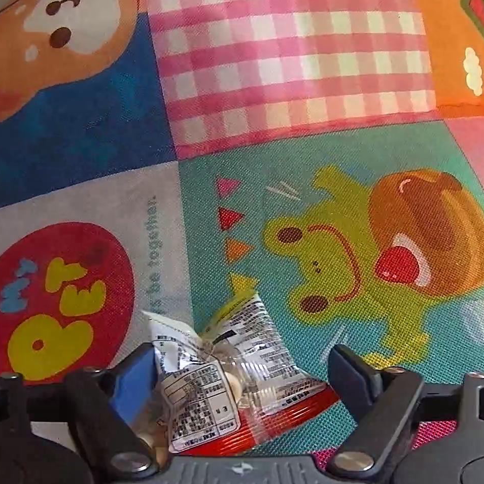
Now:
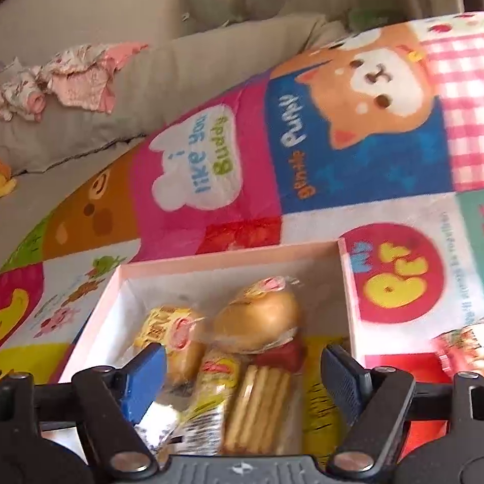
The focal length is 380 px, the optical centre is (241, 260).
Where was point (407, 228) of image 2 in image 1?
[93, 229]
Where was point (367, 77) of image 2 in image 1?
[49, 7]
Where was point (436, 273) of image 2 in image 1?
[117, 310]
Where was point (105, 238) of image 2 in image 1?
out of view
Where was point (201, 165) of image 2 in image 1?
out of view
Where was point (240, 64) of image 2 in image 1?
hidden
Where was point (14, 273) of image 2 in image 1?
out of view
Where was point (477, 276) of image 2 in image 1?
[188, 312]
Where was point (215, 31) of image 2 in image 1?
out of view
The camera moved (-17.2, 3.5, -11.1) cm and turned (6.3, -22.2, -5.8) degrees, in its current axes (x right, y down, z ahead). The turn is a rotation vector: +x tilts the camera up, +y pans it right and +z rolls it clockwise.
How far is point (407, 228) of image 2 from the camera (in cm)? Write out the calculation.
In image 1: (93, 229)
Lens distortion: too large to triangulate
Estimated depth ~ 36.6 cm
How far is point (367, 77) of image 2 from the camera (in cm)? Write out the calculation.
In image 1: (49, 7)
Lens distortion: too large to triangulate
Estimated depth ~ 37.2 cm
